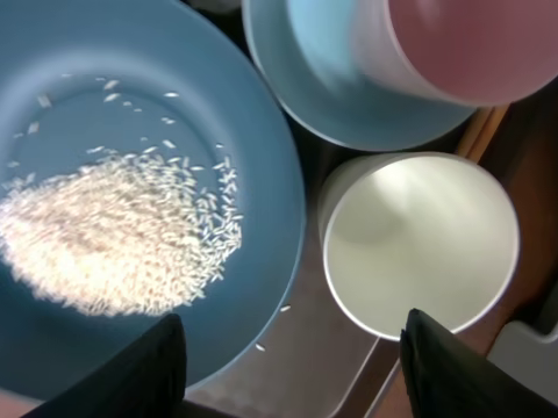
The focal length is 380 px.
Query: To reach where the white cup located at x=419, y=221 sits, must the pink cup located at x=495, y=65 move closer to the camera or farther from the camera?
Result: Farther.
Query: Which way must the white cup located at x=419, y=221 move, left or right in the image, to line up with the gripper?
Result: Left.
Query: As the picture shows it, must the pink cup located at x=495, y=65 be moved right or left so that it lines up with the unmoving gripper?
Result: Left.
